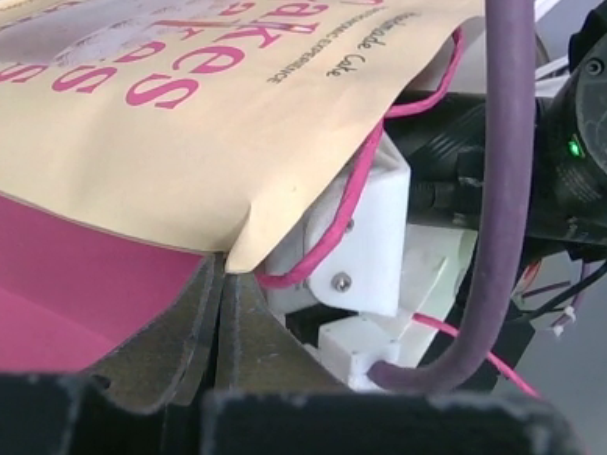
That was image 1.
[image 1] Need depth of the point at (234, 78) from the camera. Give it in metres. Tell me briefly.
The depth of the point at (234, 78) is 0.173 m.

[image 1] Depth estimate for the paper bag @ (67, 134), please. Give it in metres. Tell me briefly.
The depth at the paper bag @ (67, 134) is 0.163 m.

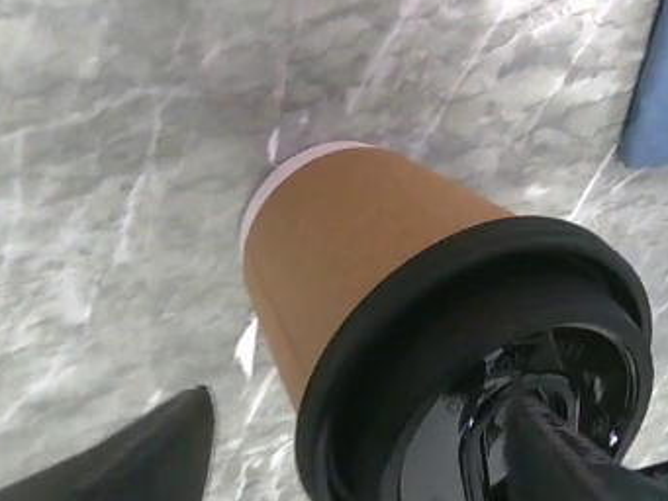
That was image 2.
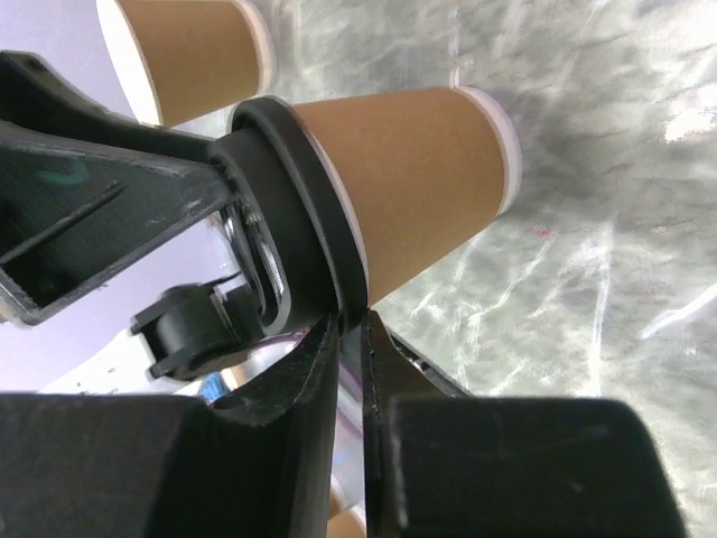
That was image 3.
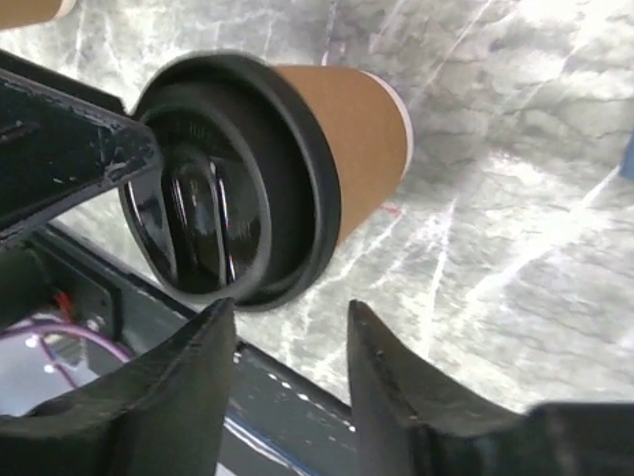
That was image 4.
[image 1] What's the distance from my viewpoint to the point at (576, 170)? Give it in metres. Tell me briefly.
The depth of the point at (576, 170) is 0.173 m.

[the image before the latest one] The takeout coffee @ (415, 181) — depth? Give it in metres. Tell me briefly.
The takeout coffee @ (415, 181) sits 0.138 m from the camera.

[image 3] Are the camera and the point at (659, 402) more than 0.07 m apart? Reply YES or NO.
YES.

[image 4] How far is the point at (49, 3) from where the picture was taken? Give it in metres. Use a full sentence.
Measured from the camera, the point at (49, 3) is 0.309 m away.

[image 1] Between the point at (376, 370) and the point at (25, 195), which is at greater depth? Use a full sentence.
Of the point at (376, 370) and the point at (25, 195), the more distant from the viewpoint is the point at (376, 370).

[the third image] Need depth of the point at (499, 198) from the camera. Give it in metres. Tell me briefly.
The depth at the point at (499, 198) is 0.167 m.

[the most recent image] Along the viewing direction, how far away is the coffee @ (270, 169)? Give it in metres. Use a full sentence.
The estimated depth of the coffee @ (270, 169) from the camera is 0.150 m.

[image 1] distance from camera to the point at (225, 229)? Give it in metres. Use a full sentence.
Measured from the camera, the point at (225, 229) is 0.136 m away.

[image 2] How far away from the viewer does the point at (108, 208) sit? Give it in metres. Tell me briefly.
The depth of the point at (108, 208) is 0.214 m.

